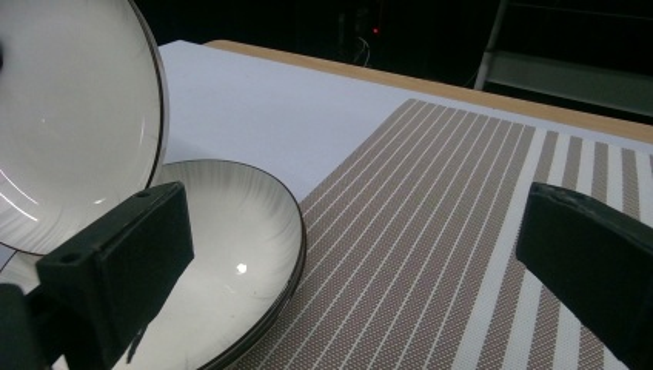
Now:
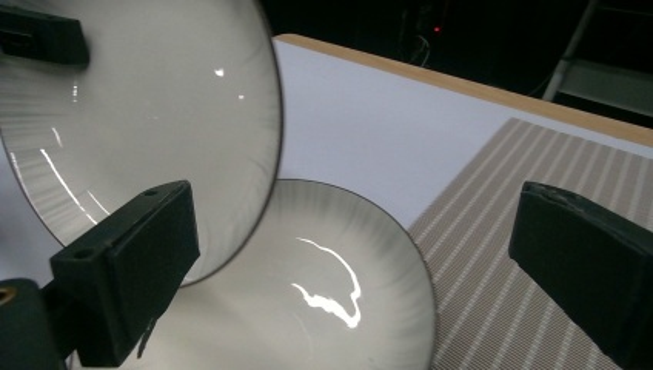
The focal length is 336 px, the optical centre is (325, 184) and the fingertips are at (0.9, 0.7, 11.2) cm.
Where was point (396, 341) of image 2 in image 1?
[272, 276]
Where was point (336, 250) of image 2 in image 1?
[237, 215]
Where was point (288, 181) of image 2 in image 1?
[197, 161]
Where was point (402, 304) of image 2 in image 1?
[281, 250]
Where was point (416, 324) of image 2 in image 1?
[287, 262]
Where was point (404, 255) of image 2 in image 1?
[287, 212]
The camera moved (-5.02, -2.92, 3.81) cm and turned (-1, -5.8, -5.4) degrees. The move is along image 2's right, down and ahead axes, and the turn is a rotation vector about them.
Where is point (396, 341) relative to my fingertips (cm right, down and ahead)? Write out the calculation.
Same point in image 1: (272, 276)
Lens distortion: small
Corrected for the turn = (272, 276) rotated by (1, 5.8, 5.4) degrees = (299, 265)
Parallax in x = 299 − 396 = -97 px
Pixels from centre = 299 − 325 = -26 px
Depth = (focal length × move right − pixels from centre × move ahead) / parallax = (336 × (-5.02) − (-26) × 3.81) / (-97) = (-1686.72 − (-99.06)) / (-97) = -1587.66 / (-97) = 16.4 cm
Right of the camera = (x − centre x) × depth / focal length = (396 − 325) × 16.4 / 336 = 3.5 cm
Down from the camera = (y − centre y) × depth / focal length = (341 − 184) × 16.4 / 336 = 7.7 cm
From the fingertips = (right, down, depth) − fingertips = (3.5, 7.7, 16.4) − (0.9, 0.7, 11.2) = (2.6, 7.0, 5.2) cm
Would the fingertips close on that exact spot? no
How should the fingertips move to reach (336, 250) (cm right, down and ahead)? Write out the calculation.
Same point in image 1: (237, 215)
Lens distortion: small
Corrected for the turn = (237, 215) rotated by (1, 5.8, 5.4) degrees = (270, 202)
Parallax in x = 270 − 336 = -66 px
Pixels from centre = 270 − 325 = -55 px
Depth = (focal length × move right − pixels from centre × move ahead) / parallax = (336 × (-5.02) − (-55) × 3.81) / (-66) = (-1686.72 − (-209.55)) / (-66) = -1477.17 / (-66) = 22.4 cm
Right of the camera = (x − centre x) × depth / focal length = (336 − 325) × 22.4 / 336 = 0.7 cm
Down from the camera = (y − centre y) × depth / focal length = (250 − 184) × 22.4 / 336 = 4.4 cm
From the fingertips = (right, down, depth) − fingertips = (0.7, 4.4, 22.4) − (0.9, 0.7, 11.2) = (-0.2, 3.7, 11.2) cm
Would the fingertips close on that exact spot? no
